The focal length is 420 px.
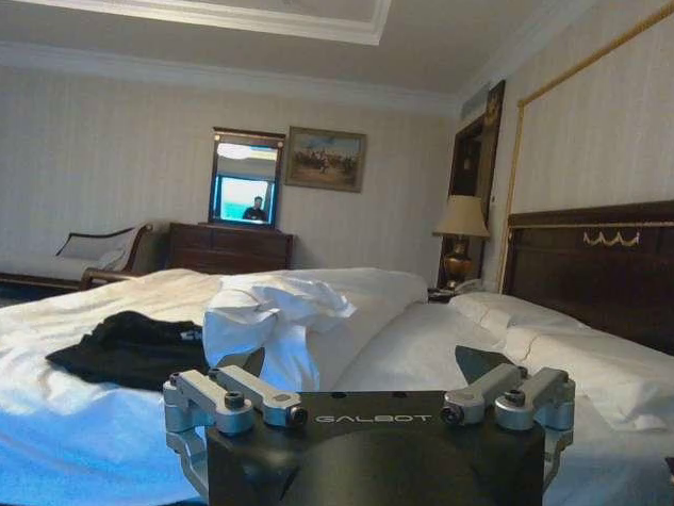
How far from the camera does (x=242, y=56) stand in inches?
154.08

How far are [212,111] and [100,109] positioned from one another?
1125 millimetres

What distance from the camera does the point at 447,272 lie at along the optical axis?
3215 mm

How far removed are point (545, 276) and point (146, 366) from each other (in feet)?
6.662

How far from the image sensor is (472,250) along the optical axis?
337.1 cm

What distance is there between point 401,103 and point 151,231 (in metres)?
2.744

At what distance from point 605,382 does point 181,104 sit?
4.341 metres

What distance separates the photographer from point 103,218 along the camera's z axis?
169.77 inches

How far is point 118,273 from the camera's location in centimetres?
253.3

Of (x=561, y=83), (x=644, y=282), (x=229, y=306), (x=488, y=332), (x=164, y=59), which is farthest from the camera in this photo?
(x=164, y=59)

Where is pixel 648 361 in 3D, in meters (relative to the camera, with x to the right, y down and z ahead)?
(0.886, 0.309, 1.180)

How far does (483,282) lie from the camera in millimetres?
3177

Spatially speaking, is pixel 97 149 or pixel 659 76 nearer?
pixel 659 76

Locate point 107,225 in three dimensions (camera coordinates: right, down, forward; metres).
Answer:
(-2.356, -0.284, 4.317)

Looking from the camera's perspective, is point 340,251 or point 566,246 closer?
point 566,246

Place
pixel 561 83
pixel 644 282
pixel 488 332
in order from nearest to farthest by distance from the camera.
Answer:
pixel 644 282, pixel 488 332, pixel 561 83

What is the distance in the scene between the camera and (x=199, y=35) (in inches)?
139.98

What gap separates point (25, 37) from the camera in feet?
13.212

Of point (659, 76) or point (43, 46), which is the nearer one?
point (659, 76)

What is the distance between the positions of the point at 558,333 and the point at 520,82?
7.126 ft

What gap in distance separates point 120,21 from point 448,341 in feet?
11.968

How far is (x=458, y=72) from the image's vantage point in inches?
148.37

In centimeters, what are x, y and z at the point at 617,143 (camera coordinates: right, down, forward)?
(123.5, -48.4, 184.5)
